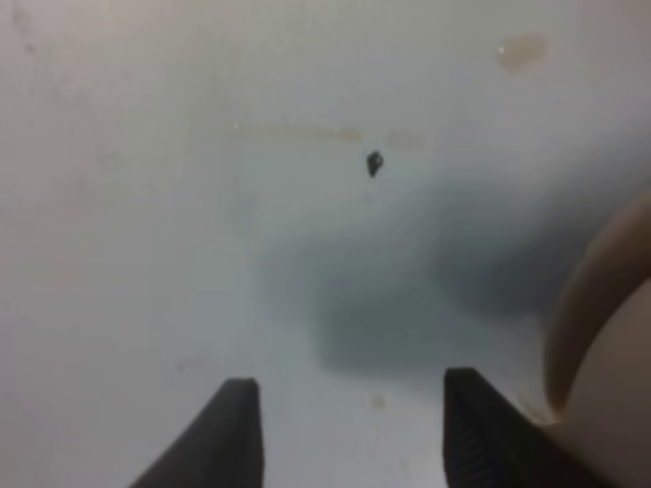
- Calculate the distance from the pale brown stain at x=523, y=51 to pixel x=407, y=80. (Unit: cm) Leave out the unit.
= 2.0
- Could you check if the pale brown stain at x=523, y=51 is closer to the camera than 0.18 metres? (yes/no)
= Yes
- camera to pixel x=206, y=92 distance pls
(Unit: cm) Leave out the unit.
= 11.9
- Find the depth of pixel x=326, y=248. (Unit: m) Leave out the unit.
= 0.131
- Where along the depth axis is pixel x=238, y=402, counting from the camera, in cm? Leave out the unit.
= 10.4
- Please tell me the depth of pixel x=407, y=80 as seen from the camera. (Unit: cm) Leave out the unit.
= 11.0
